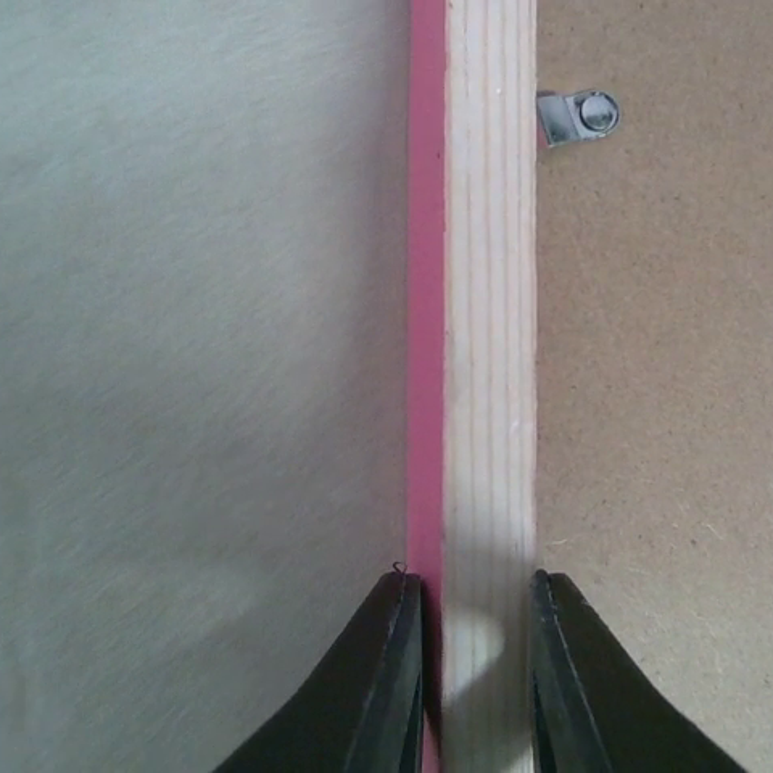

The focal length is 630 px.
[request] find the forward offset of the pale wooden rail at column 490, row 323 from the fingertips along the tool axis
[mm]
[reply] 9 mm.
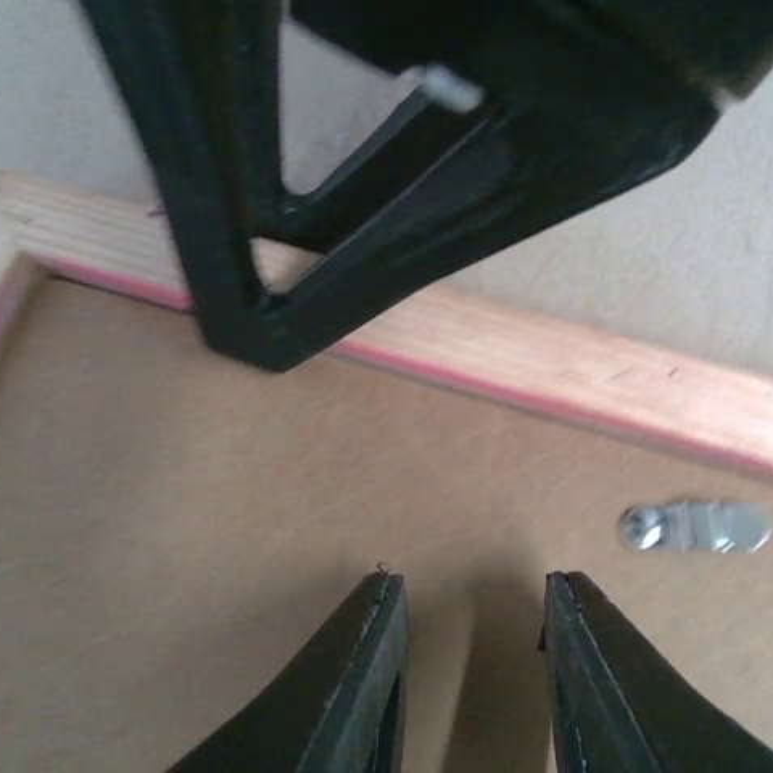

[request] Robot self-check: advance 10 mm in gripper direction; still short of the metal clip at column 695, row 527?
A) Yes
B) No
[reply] A) Yes
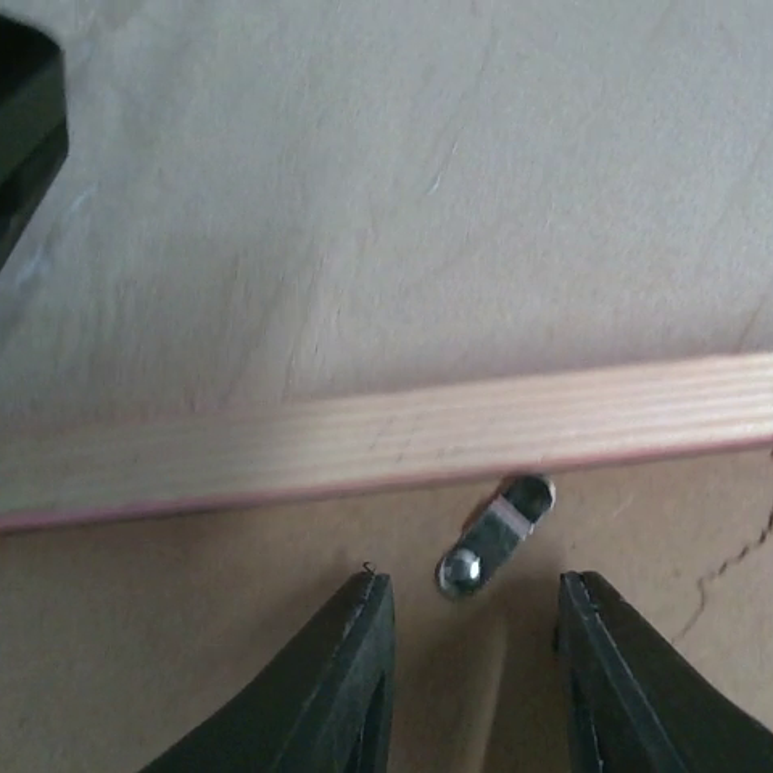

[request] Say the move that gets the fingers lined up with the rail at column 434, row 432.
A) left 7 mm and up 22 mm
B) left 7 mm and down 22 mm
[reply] A) left 7 mm and up 22 mm
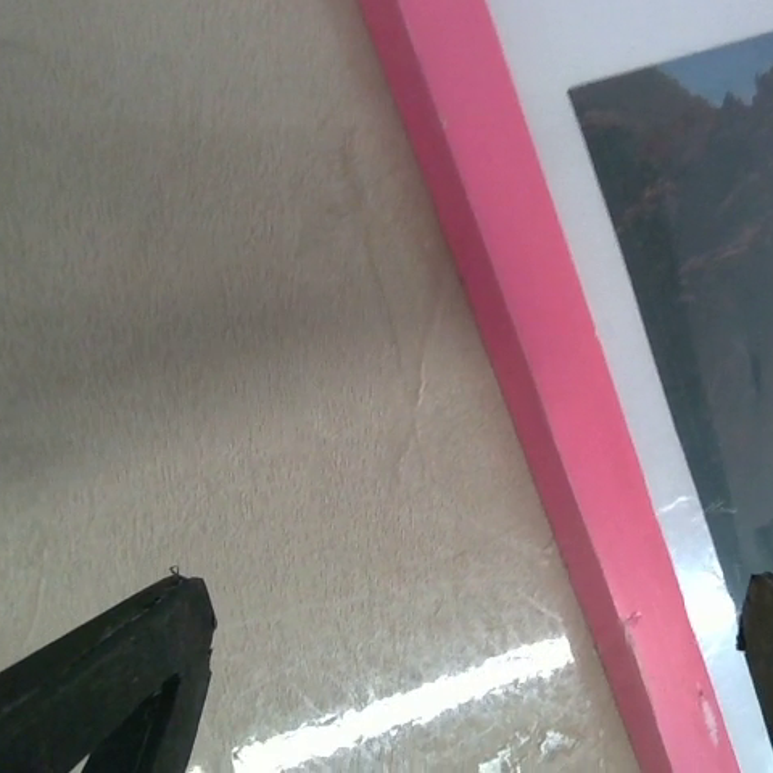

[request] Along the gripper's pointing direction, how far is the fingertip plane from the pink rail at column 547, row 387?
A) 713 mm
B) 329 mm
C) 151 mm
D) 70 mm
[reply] D) 70 mm
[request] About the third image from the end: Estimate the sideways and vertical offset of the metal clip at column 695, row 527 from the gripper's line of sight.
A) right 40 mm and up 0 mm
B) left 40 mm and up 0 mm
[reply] A) right 40 mm and up 0 mm
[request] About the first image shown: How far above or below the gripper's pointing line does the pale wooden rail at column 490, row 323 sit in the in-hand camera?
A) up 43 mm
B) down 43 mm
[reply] A) up 43 mm
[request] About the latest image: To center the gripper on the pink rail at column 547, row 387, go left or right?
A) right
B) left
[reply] A) right
